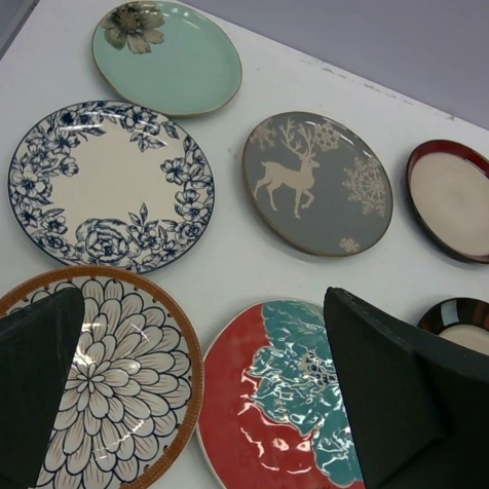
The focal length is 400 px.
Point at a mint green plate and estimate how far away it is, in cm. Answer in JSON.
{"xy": [166, 59], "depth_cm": 53.9}
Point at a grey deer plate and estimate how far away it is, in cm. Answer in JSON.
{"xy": [316, 184], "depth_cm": 53.1}
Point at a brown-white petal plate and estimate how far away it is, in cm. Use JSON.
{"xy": [132, 398], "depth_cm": 36.6}
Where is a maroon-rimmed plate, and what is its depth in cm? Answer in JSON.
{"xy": [463, 202], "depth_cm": 59.0}
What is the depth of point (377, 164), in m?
0.571
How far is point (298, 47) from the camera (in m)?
0.628
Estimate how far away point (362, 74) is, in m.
0.645
